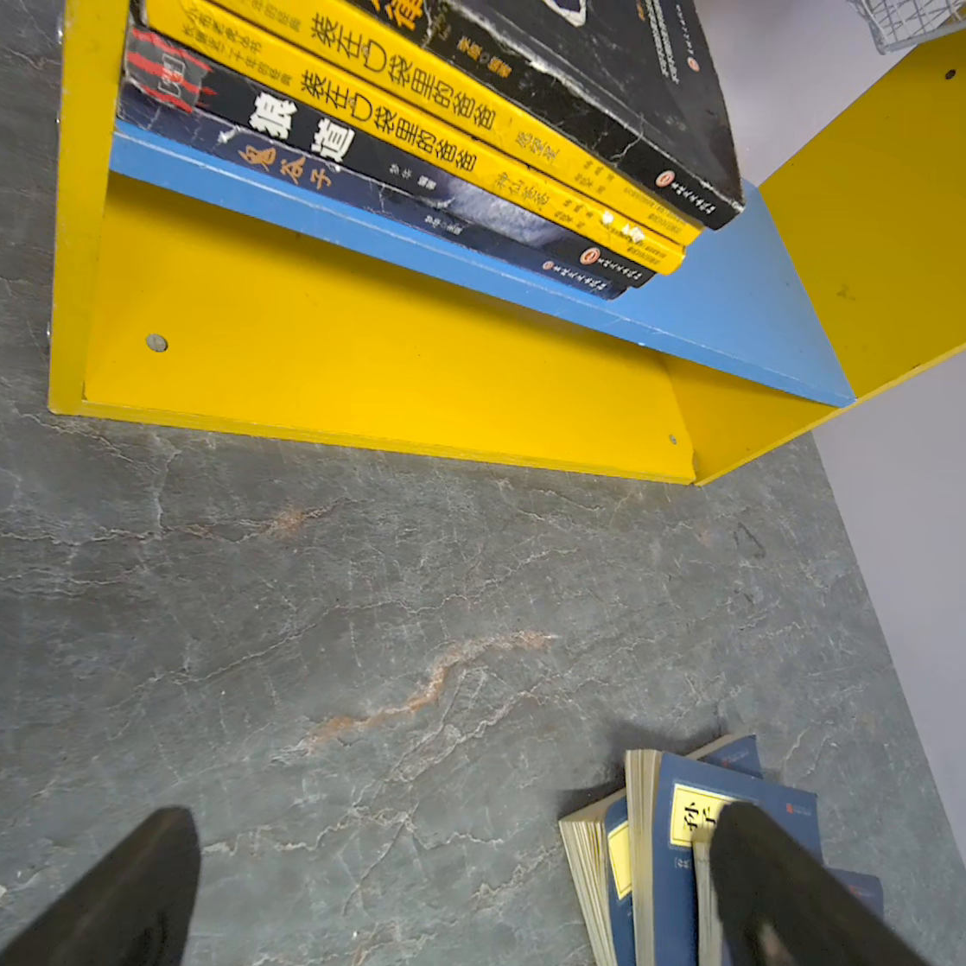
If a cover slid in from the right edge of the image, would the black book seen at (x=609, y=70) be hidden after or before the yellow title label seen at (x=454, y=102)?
Before.

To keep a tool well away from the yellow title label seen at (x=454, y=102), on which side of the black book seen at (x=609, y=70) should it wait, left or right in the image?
Right.

